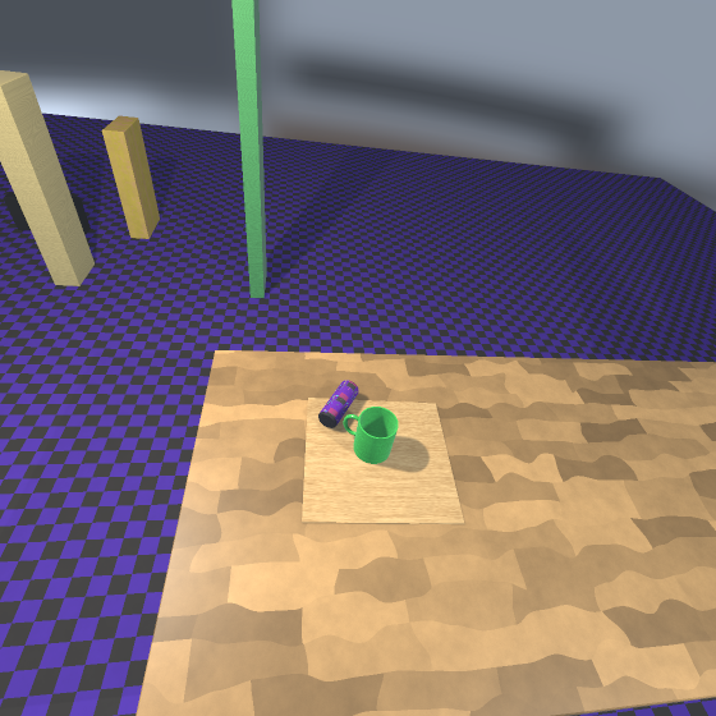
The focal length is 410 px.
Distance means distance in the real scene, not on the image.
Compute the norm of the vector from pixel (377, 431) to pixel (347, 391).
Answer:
About 0.13 m
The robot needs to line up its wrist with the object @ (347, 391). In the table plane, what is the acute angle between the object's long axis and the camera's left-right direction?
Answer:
About 65 deg
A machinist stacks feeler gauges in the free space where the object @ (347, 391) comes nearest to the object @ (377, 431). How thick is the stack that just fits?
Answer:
About 0.02 m
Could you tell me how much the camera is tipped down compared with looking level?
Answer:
About 43 deg
